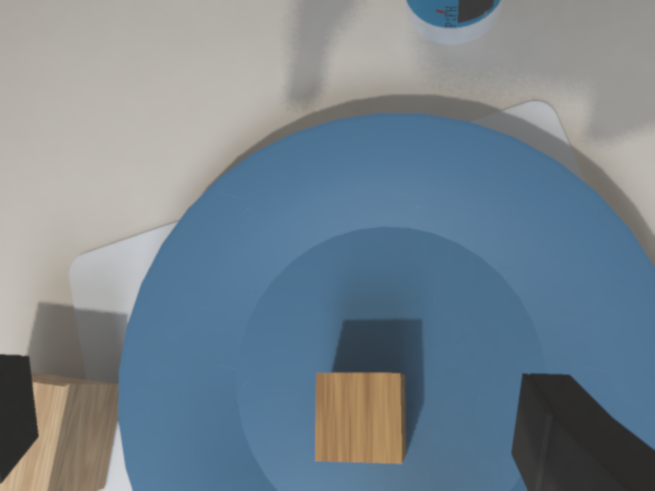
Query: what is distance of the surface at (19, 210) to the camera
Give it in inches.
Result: about 13.3 in
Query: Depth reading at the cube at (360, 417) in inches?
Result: about 9.4 in
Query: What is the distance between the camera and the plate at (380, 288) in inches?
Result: about 11.2 in
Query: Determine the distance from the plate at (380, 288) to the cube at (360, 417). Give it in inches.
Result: about 2.6 in
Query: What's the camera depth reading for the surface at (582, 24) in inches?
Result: about 11.9 in
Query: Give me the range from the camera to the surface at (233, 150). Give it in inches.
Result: about 12.7 in
